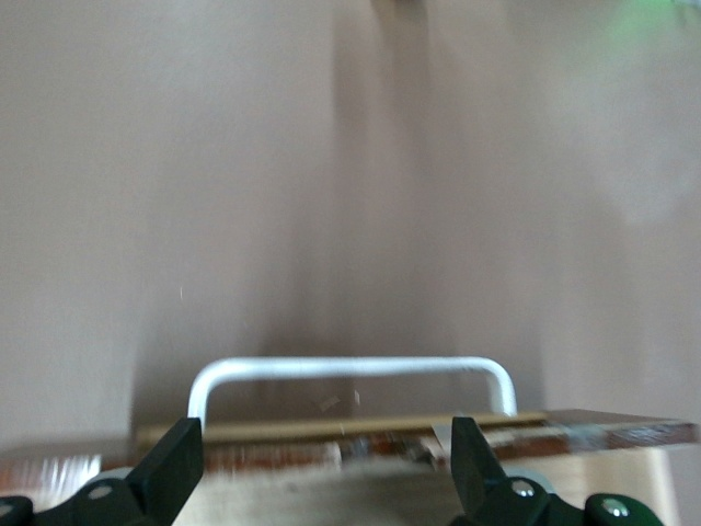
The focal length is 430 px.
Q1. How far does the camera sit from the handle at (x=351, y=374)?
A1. About 36.5 centimetres.

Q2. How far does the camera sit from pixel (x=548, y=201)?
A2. About 45.3 centimetres.

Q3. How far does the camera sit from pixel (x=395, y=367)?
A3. About 37.6 centimetres.

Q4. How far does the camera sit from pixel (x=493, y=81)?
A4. About 46.5 centimetres.

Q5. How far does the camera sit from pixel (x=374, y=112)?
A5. About 42.0 centimetres.

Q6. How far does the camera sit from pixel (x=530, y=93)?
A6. About 47.5 centimetres.

